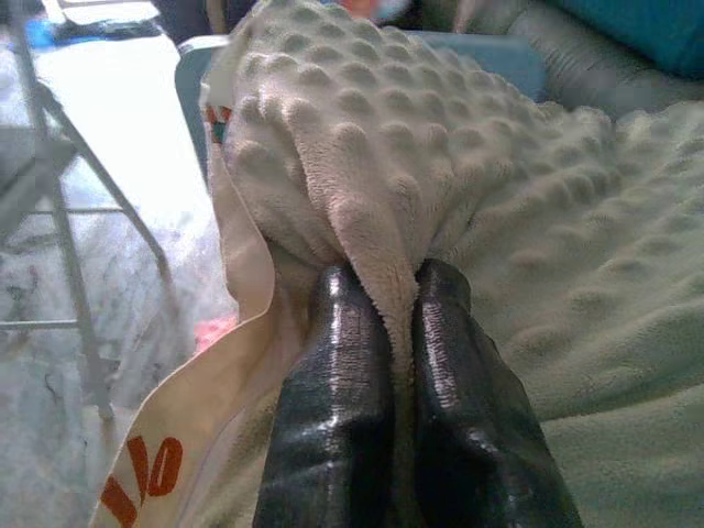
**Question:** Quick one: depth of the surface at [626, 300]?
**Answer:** 103 mm

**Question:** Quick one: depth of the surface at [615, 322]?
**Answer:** 97 mm

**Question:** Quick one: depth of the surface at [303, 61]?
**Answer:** 137 mm

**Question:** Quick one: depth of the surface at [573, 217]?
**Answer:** 125 mm

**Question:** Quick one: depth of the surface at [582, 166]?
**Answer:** 140 mm

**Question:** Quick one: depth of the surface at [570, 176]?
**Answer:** 131 mm

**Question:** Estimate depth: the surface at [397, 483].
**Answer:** 68 mm

